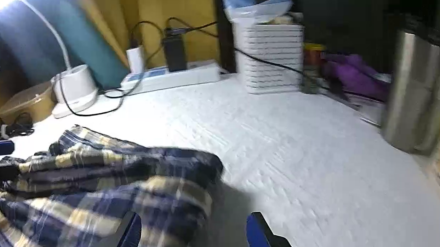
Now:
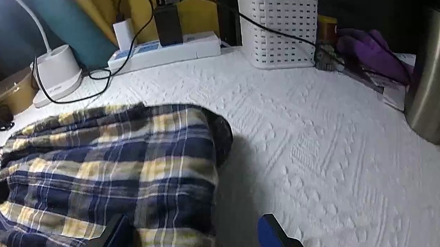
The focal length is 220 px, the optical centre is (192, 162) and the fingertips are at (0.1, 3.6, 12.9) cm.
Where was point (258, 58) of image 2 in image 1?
[249, 84]
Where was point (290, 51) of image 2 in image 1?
[277, 78]
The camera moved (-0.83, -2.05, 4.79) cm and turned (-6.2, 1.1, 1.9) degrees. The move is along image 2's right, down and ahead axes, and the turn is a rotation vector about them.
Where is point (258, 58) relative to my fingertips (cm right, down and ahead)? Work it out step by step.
Match in image 1: (249, 84)
Lens distortion: too large to triangulate
Depth by eye ≈ 26.4 cm
Right of the camera ≈ 8.9 cm
Down from the camera ≈ -14.1 cm
Offset = (right, down, depth) − fingertips = (8.9, -14.1, 26.4) − (0.1, 3.6, 12.9) = (8.8, -17.7, 13.5) cm
If I closed now, would that point be between the fingertips? no
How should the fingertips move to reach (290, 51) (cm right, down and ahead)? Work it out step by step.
Match in image 1: (277, 78)
Lens distortion: too large to triangulate
Depth by eye ≈ 24.6 cm
Right of the camera ≈ 13.1 cm
Down from the camera ≈ -14.9 cm
Offset = (right, down, depth) − fingertips = (13.1, -14.9, 24.6) − (0.1, 3.6, 12.9) = (13.0, -18.5, 11.7) cm
If I closed now, would that point be between the fingertips? no
